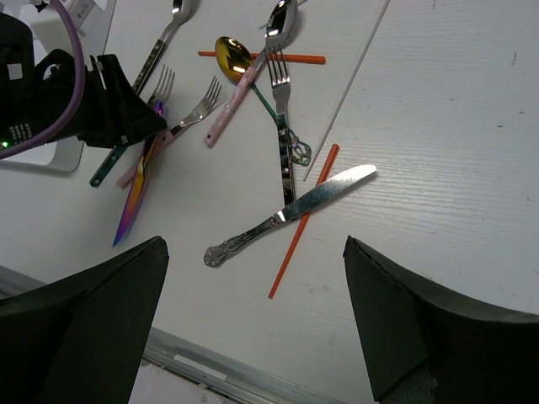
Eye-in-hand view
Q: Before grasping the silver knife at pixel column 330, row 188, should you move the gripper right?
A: yes
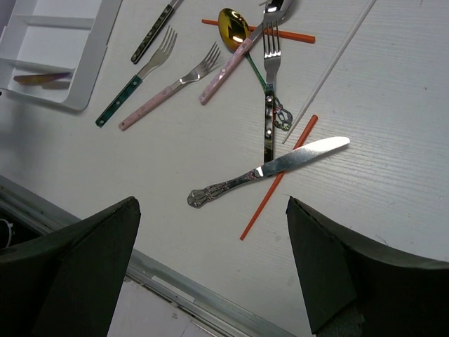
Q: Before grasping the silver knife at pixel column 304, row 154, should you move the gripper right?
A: yes
